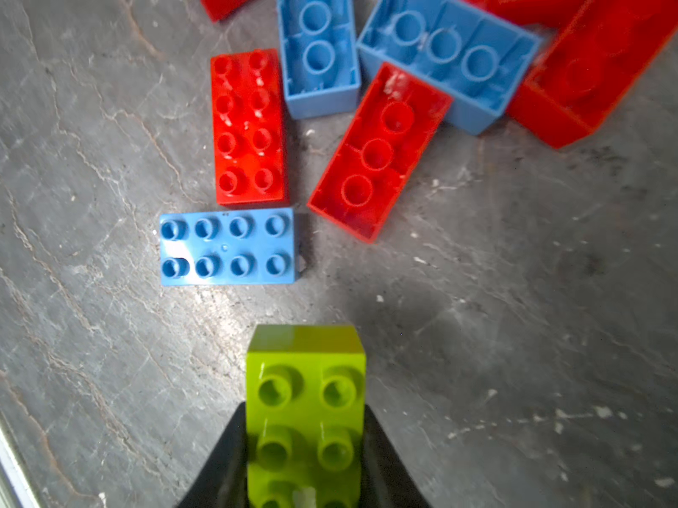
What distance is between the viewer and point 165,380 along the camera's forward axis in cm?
14.3

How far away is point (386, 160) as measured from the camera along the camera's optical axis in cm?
12.6

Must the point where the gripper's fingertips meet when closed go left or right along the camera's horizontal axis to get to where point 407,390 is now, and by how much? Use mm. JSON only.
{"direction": "right", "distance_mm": 45}

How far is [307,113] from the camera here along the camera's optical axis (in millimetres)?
132

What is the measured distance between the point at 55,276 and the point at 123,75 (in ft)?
0.367

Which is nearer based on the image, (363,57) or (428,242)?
(363,57)

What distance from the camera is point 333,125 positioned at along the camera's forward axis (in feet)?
0.468

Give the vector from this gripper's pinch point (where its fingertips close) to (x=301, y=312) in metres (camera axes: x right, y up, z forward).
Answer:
(-0.007, 0.023, 0.050)

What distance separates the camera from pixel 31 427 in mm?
143

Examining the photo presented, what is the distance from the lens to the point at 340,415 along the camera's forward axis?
0.078 meters

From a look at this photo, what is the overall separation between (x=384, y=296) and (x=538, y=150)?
95 millimetres

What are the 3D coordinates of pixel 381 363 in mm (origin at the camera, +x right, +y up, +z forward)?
(20, -51, 144)

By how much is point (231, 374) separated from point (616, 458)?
0.183m

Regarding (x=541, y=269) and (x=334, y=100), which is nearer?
(x=334, y=100)

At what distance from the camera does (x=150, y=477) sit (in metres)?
0.143

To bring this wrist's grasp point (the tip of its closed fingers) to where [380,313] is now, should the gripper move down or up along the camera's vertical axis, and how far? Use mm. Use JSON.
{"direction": "up", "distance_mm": 23}

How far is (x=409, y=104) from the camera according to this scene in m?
0.126

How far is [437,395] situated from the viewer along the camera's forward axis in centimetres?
14.4

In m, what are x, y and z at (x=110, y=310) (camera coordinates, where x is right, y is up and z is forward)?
(-0.126, -0.029, 0.143)

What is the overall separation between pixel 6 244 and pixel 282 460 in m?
0.199

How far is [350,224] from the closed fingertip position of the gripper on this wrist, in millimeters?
74

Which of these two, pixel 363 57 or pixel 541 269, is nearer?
pixel 363 57

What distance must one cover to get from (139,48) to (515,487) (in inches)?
11.12

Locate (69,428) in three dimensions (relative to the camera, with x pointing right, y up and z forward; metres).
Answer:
(-0.153, -0.093, 0.143)

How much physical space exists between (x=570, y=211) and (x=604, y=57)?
0.057 meters
